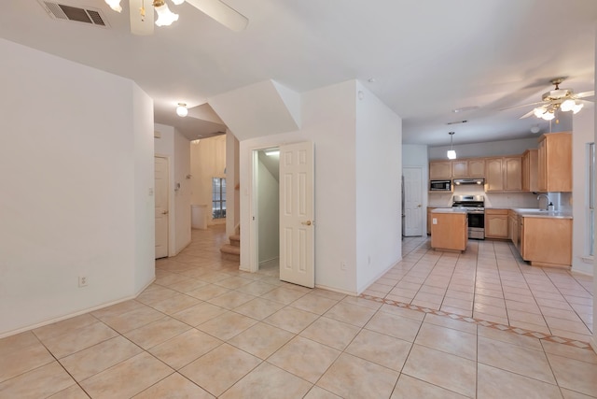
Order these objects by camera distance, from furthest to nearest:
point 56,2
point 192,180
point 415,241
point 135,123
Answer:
point 192,180 → point 415,241 → point 135,123 → point 56,2

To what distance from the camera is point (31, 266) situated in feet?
9.00

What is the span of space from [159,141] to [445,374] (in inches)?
234

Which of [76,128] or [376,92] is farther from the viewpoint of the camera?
[376,92]

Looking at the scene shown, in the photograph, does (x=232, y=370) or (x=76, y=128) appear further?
(x=76, y=128)

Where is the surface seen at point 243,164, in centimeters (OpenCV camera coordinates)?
(-98, -62, 470)

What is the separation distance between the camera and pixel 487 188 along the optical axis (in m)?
7.56

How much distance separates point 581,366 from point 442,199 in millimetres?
6856

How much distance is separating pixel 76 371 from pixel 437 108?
19.1 feet

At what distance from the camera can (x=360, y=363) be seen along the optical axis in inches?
83.7

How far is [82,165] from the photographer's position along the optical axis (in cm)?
309

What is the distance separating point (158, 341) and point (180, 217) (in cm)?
415

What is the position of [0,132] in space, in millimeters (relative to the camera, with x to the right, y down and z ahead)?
(-2944, -663, 2590)

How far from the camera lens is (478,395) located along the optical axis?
177 cm

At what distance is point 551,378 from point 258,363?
221cm

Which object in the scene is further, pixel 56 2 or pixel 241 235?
pixel 241 235

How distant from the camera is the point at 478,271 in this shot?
4.54m

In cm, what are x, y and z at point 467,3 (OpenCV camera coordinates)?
(135, -156, 209)

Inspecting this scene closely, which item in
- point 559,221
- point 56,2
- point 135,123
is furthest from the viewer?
point 559,221

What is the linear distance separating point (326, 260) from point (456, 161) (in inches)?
253

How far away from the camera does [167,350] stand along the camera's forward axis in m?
2.31

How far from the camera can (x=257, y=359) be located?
219 cm

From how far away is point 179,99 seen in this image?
13.7 feet
